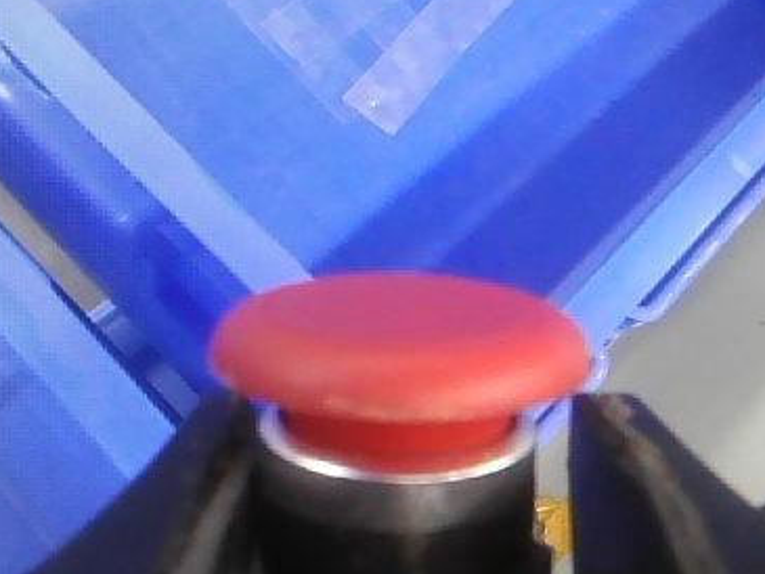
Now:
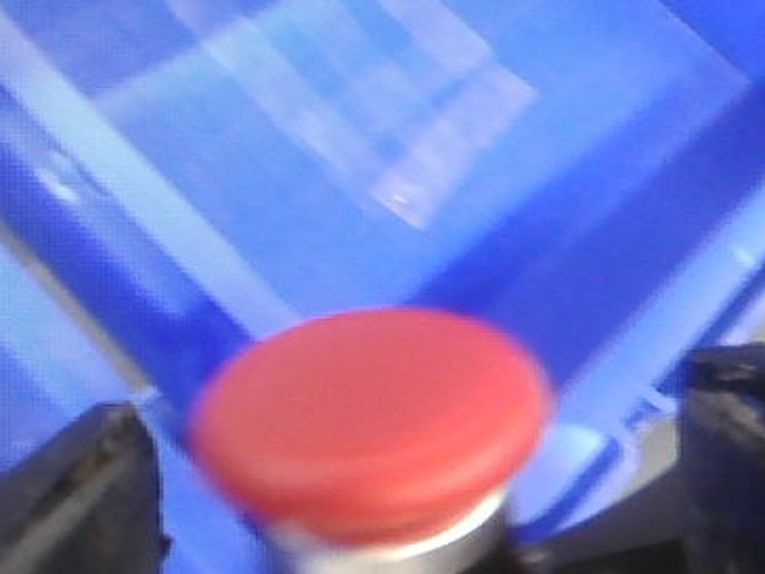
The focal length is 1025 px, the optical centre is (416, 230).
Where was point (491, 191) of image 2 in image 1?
[471, 97]
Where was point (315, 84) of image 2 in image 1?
out of view
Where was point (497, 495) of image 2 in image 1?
moved
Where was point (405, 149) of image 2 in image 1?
[380, 51]
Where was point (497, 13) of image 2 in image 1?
out of view
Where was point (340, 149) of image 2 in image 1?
[311, 50]
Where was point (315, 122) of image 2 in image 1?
[284, 21]
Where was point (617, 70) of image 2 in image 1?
out of view
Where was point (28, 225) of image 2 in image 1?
out of view
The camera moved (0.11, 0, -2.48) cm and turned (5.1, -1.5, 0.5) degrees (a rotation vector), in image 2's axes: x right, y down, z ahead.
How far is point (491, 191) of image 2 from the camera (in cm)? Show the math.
In image 1: (471, 97)
Lens distortion: small
Without the rotation = (471, 97) rotated by (-5.1, 1.5, -0.5) degrees = (497, 188)
Parallax in x = 497 - 491 = 6 px, too small to triangulate
Depth ≈ 54.5 cm
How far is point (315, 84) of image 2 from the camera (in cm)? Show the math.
In image 1: out of view, so can't triangulate
Depth ≈ 54.7 cm
